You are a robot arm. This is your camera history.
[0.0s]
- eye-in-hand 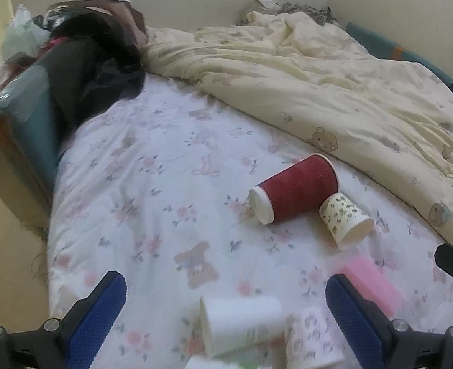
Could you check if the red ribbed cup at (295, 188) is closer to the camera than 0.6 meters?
yes

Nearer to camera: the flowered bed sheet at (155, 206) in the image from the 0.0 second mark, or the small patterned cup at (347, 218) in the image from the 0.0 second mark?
the small patterned cup

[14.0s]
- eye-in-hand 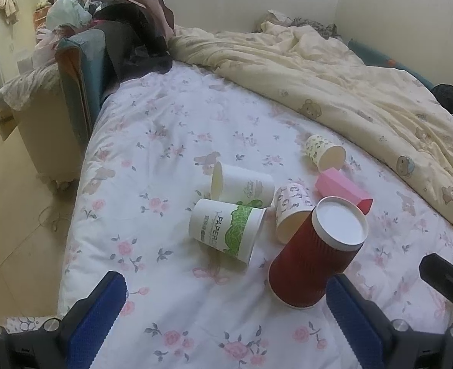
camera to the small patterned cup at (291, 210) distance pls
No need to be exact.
0.29 meters

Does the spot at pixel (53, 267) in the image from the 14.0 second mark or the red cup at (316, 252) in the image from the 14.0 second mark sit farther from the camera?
the spot at pixel (53, 267) in the image from the 14.0 second mark

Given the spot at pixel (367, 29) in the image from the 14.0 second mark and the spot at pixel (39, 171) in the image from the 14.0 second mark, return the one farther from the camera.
the spot at pixel (367, 29) in the image from the 14.0 second mark

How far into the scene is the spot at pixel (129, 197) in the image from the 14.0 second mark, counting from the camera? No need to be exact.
0.34 meters

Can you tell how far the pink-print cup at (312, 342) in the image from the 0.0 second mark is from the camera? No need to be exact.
0.19 meters

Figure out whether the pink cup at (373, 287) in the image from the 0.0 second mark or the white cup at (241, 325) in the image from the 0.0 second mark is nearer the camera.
the white cup

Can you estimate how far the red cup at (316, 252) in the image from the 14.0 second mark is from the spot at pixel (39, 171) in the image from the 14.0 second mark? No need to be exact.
1.09 meters

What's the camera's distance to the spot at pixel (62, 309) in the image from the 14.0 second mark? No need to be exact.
0.19 meters

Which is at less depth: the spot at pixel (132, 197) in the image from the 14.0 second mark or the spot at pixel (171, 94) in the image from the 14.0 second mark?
the spot at pixel (132, 197) in the image from the 14.0 second mark

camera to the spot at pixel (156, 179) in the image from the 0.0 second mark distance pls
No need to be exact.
0.40 meters

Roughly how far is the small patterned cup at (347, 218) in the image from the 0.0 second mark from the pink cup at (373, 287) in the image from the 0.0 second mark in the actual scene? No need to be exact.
0.10 meters

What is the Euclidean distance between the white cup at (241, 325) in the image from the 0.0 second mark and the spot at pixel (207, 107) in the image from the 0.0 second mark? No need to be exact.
0.51 meters

